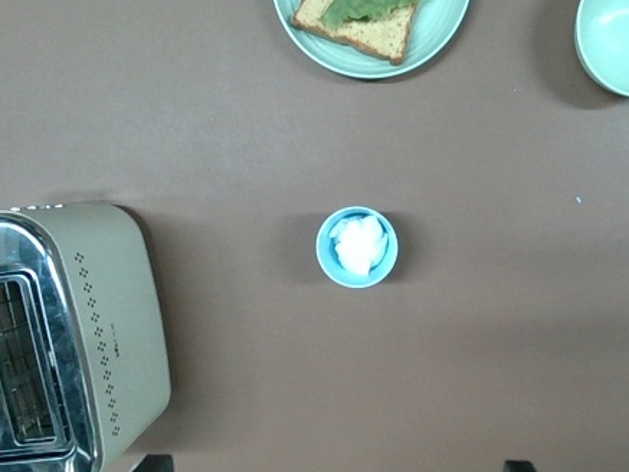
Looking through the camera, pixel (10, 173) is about 65.7 cm away.
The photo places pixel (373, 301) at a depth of 61.4 cm.
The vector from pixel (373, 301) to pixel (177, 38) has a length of 34.7 cm.
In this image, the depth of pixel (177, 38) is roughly 61.6 cm.
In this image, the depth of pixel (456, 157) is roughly 58.5 cm.
